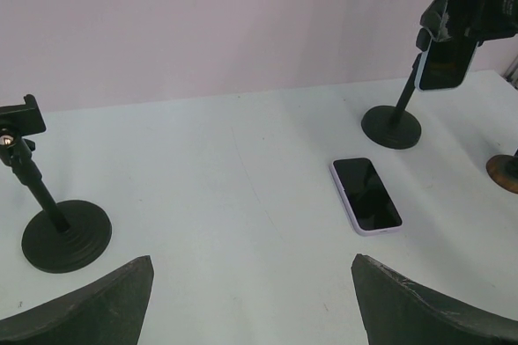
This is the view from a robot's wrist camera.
Question: The empty stand at pixel (67, 245), relative to the gripper: left side or right side?
Answer: Left.

Question: Ignoring left-right and up-down, how far ahead of the fingers along the gripper's pointing direction is the empty stand at pixel (67, 245) (centimetres)?
Answer: 17.2 cm.

